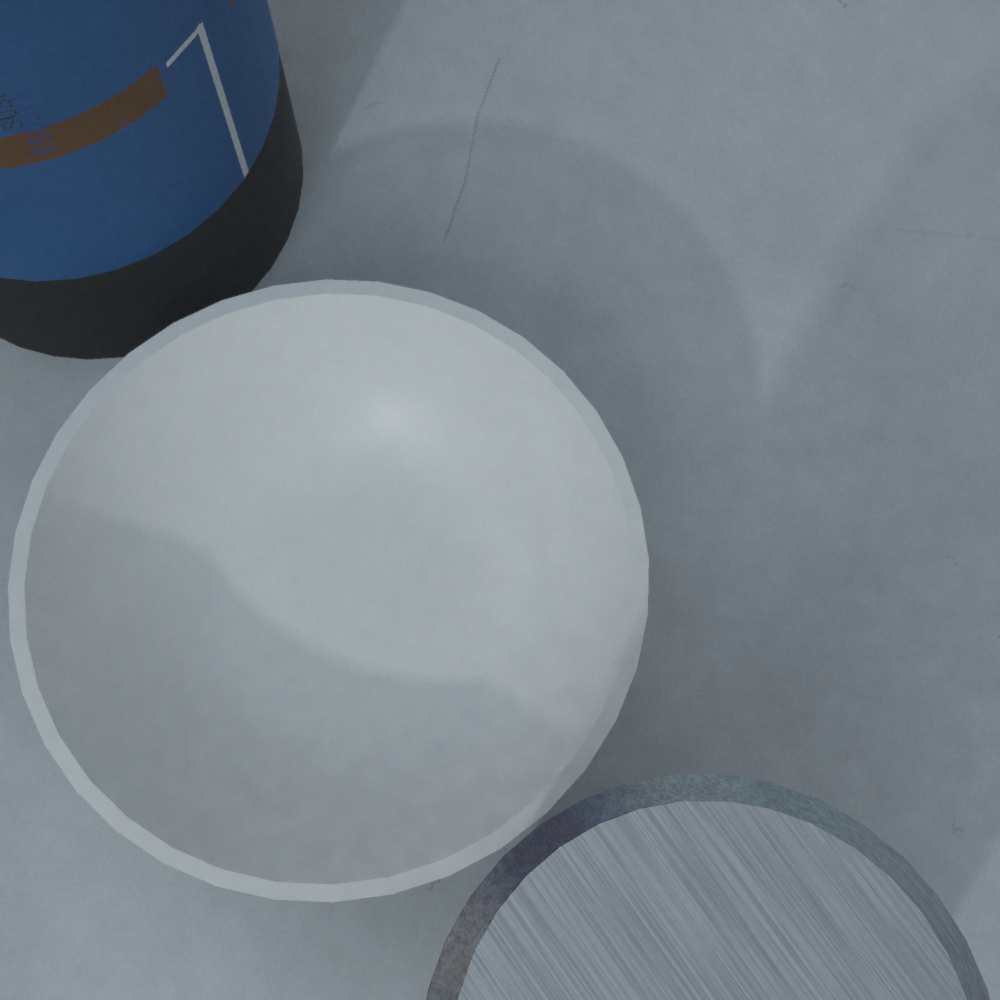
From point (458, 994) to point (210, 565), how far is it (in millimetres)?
145

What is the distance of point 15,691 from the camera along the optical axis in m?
0.324

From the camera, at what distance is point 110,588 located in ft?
1.034

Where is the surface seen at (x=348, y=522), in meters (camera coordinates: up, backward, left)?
(-0.005, -0.330, 0.031)

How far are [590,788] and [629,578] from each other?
1.89 inches

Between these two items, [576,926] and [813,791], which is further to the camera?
[813,791]

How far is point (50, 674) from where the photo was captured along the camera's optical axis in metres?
0.295

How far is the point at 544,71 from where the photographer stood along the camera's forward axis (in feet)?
1.198

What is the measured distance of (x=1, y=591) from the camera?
12.98 inches

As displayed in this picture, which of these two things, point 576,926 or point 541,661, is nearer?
point 576,926

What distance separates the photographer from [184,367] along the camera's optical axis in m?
0.316

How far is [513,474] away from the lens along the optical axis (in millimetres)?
324

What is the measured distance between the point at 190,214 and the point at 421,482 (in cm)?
7.2

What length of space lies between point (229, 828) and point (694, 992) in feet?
0.399

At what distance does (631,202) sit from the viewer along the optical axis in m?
0.355

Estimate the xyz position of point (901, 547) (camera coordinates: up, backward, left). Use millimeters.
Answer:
(-10, -332, -83)

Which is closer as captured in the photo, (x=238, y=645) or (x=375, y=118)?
(x=238, y=645)
